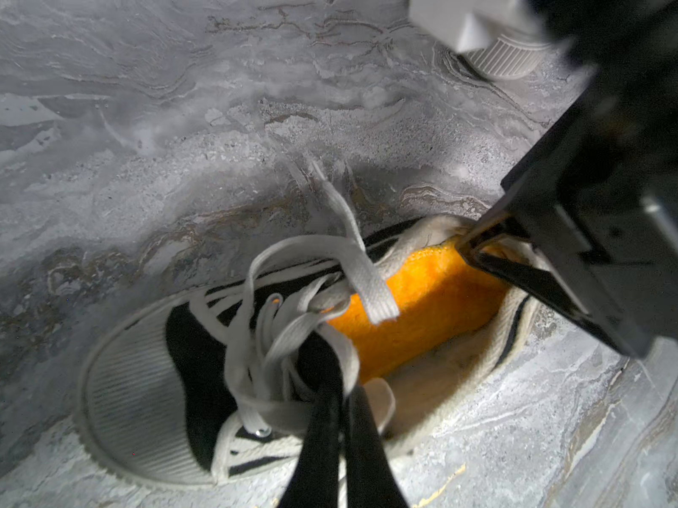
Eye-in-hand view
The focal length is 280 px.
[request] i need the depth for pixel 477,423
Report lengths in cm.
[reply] It's 20 cm away.
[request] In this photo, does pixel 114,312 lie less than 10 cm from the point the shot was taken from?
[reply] Nope
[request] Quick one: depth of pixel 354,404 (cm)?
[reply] I'd say 8 cm.
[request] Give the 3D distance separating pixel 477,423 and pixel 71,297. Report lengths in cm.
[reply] Best guess: 26 cm.
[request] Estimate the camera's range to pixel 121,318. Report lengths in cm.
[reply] Depth: 17 cm.
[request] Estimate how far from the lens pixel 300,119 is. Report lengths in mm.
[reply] Looks like 207 mm.
